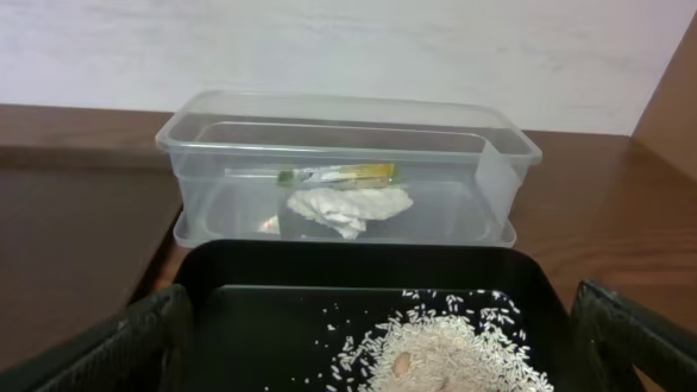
How far is the black tray @ (264, 285) from the end of the gripper fingers?
(a) 24.2 cm
(b) 35.2 cm
-> a
